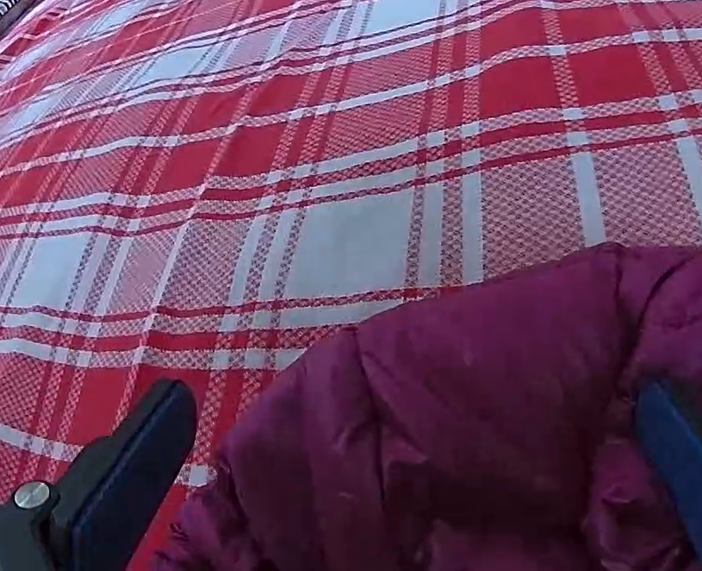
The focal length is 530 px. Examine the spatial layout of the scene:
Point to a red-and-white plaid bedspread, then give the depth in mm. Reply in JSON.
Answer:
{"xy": [495, 66], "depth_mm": 210}

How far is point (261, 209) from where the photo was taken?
215 millimetres

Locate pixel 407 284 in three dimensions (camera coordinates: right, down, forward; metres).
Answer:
(0.018, 0.000, 0.168)

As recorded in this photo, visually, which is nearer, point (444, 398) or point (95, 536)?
point (95, 536)

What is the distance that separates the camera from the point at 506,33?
22.1 cm

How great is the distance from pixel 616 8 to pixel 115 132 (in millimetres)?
291

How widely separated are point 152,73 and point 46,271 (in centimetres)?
16.6

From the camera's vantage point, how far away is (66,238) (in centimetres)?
25.4

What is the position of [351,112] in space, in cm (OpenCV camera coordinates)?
(0.0, -7.7, 23.0)

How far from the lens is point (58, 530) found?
0.07 m

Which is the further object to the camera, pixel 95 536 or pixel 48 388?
pixel 48 388

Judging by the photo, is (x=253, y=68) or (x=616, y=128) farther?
(x=253, y=68)

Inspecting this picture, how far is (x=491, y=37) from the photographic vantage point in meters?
0.22

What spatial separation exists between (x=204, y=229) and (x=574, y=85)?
163 millimetres

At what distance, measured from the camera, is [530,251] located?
15.7 centimetres

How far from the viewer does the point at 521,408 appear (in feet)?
0.36

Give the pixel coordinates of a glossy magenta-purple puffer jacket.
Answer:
(581, 498)

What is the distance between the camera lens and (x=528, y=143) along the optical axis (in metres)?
0.18

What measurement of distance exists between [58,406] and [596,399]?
7.81 inches
